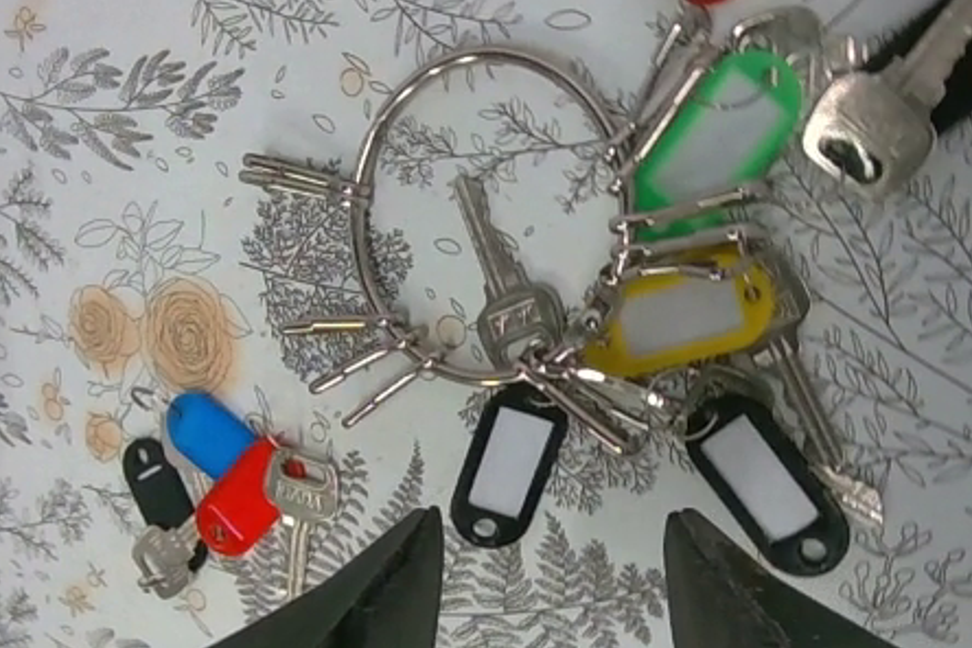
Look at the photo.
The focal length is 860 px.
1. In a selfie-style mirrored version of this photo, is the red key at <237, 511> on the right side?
Yes.
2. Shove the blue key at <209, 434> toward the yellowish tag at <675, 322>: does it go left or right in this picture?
Right.
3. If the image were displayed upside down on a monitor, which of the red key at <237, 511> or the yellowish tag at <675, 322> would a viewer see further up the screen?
The red key.
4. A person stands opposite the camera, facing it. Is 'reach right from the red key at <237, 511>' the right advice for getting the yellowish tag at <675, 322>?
No.
